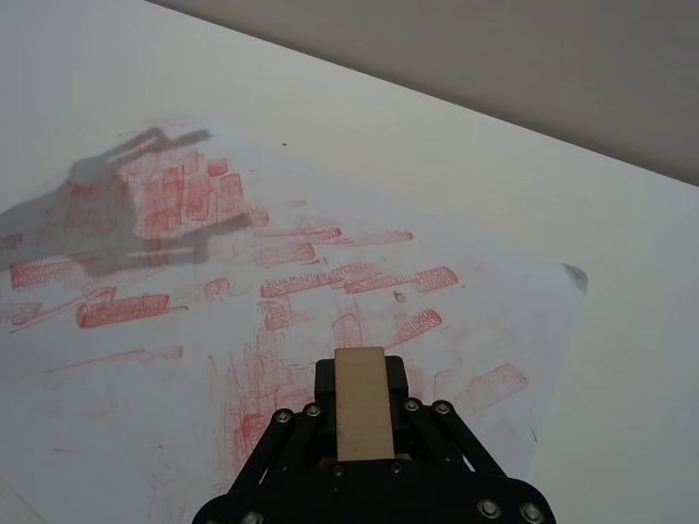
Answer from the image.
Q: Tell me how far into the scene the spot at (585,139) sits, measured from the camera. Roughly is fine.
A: 31 cm
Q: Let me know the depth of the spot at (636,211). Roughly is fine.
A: 26 cm
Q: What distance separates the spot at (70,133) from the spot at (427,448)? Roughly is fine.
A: 30 cm
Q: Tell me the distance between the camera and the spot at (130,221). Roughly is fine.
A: 24 cm
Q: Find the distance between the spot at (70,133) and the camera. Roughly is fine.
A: 28 cm
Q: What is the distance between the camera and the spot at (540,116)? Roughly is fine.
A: 32 cm
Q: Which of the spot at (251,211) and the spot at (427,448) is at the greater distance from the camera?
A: the spot at (251,211)
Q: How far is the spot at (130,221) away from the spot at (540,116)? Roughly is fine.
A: 29 cm
